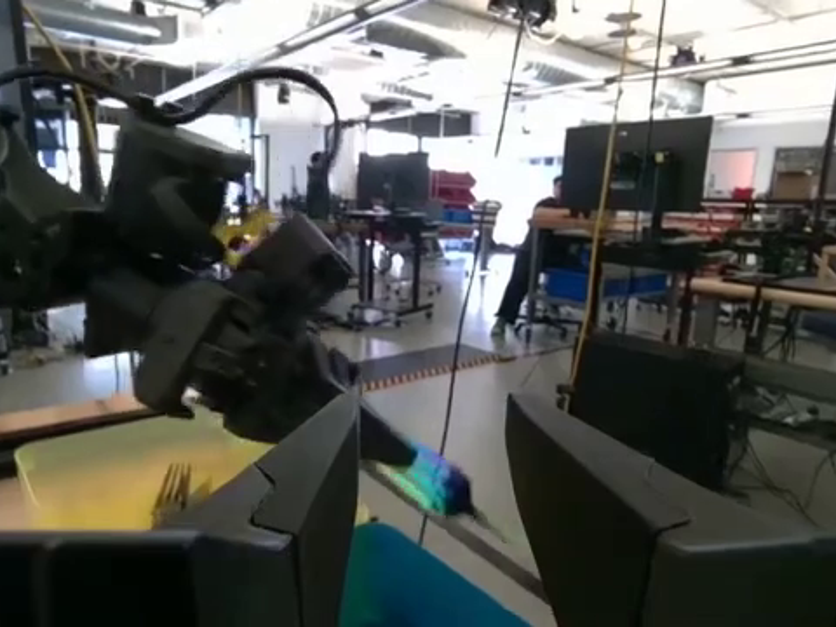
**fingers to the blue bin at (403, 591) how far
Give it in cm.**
I estimate 31.3 cm.

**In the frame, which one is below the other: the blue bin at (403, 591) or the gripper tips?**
The blue bin at (403, 591) appears below the gripper tips in the frame.

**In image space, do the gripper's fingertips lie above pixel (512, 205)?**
No.

